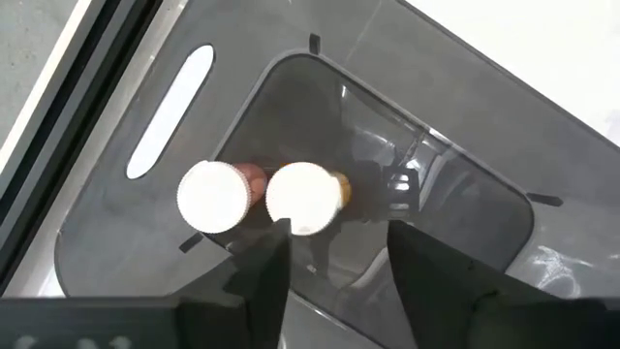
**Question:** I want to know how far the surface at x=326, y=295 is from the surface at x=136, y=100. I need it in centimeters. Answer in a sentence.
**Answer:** That's roughly 15.6 cm.

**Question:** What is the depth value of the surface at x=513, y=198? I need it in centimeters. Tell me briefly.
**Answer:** Maybe 17.6 cm.

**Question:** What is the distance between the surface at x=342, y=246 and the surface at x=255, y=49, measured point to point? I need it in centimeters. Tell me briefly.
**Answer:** Approximately 12.0 cm.

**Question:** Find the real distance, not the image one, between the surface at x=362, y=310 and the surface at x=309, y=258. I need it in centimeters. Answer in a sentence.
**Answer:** I get 4.5 cm.

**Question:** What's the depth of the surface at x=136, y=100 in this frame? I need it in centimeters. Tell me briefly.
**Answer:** Estimated at 17.5 cm.

